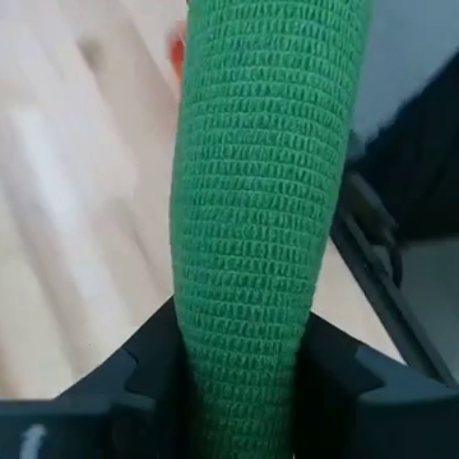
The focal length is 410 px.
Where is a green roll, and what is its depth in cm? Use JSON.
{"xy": [276, 50], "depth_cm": 6.9}
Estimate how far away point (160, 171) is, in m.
0.257
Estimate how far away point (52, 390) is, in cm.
23.3
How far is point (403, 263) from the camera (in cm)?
23.6
